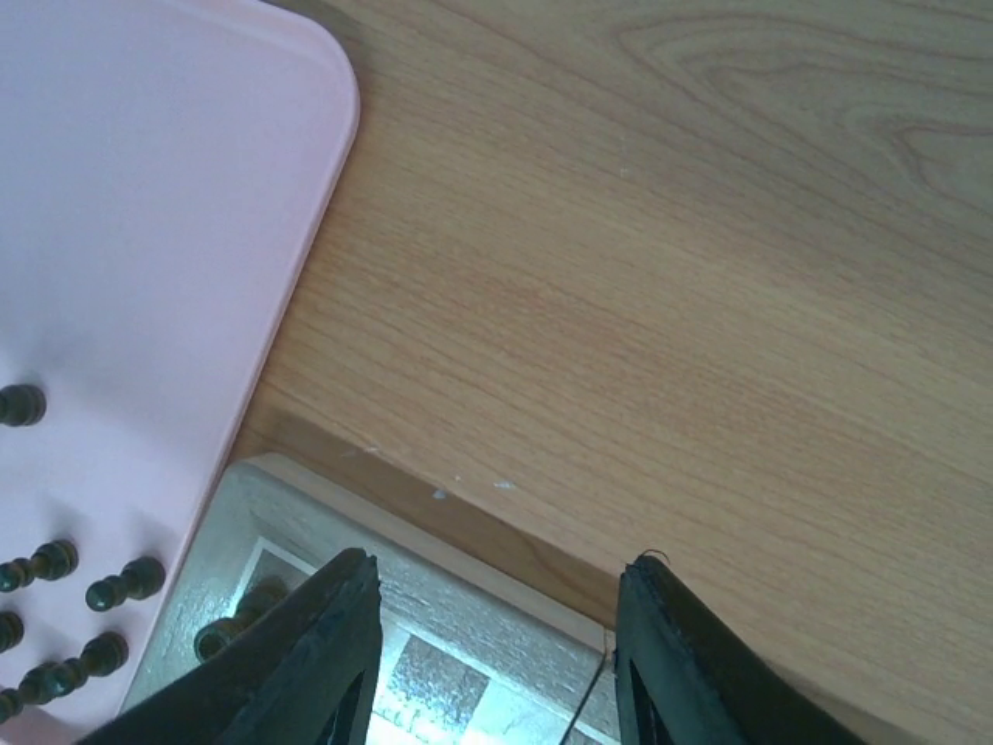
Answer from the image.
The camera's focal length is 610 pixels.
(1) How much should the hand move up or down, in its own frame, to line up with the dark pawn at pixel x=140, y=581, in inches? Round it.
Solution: For the arm to point straight at the dark pawn at pixel x=140, y=581, its up/down shift in the tool frame is 4 in down.
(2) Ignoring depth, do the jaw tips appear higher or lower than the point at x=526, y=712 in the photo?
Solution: The jaw tips are higher in the photo.
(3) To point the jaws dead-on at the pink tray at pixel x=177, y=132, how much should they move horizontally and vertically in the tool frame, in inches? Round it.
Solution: Lining the jaws up with the pink tray requires a translation of 5 in to the left and 2 in up.
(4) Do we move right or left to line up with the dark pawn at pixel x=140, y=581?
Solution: To center on the dark pawn at pixel x=140, y=581, the arm must translate left.
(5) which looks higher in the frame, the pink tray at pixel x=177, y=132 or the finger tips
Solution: In the frame, the pink tray at pixel x=177, y=132 appears higher than the finger tips.
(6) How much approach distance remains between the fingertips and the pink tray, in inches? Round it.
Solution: The gripper's remaining advance to be level with the pink tray is 7 in.
